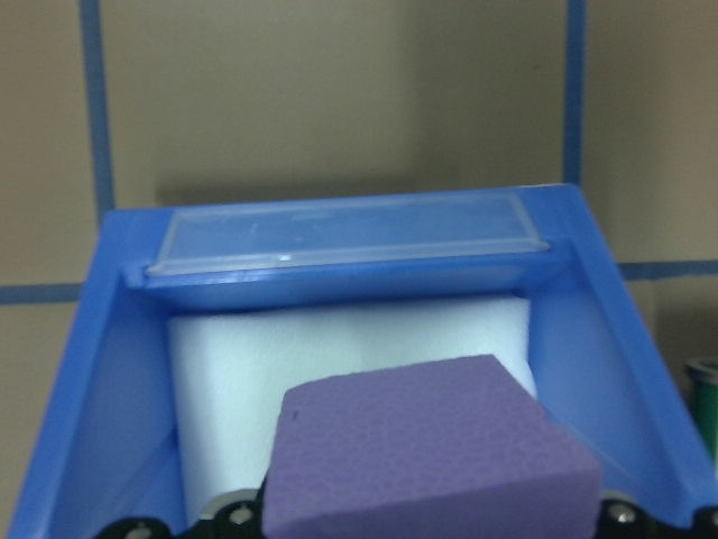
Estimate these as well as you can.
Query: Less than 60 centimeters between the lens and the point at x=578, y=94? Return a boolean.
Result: True
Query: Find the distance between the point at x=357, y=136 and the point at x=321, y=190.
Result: That's roughly 3.4 centimeters.
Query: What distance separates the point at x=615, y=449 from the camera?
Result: The point at x=615, y=449 sits about 18.2 centimeters away.
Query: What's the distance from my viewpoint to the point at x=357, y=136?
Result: 27.1 centimeters, roughly.
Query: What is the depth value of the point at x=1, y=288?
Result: The camera is 27.0 centimeters from the point at x=1, y=288.
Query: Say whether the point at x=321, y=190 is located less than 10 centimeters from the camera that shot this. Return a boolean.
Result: False
